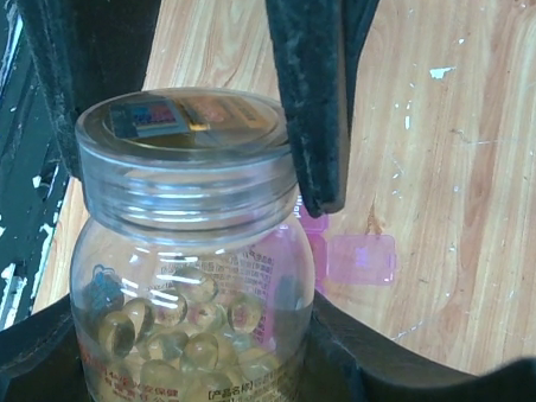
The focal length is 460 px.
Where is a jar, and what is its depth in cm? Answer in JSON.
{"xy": [192, 274], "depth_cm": 7.8}
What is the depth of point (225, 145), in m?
0.073
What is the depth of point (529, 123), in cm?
30.6
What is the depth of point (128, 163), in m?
0.070
